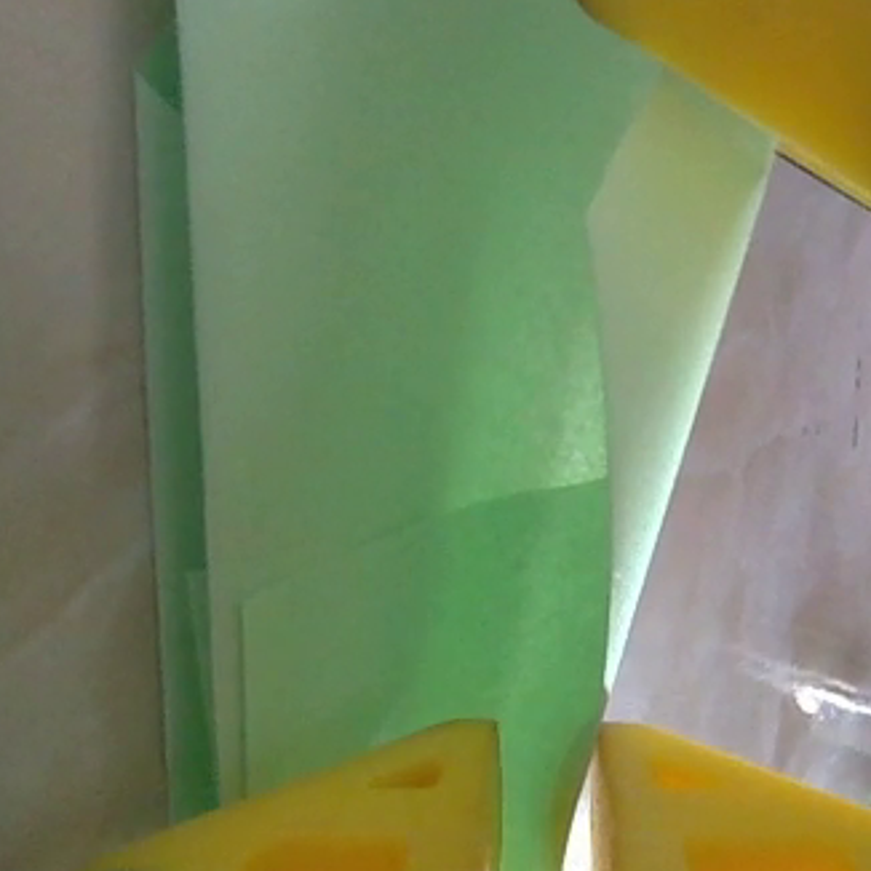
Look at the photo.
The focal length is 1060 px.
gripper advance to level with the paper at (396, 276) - 2.4 cm.
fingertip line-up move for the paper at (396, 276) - 1.4 cm left; 3.8 cm up.
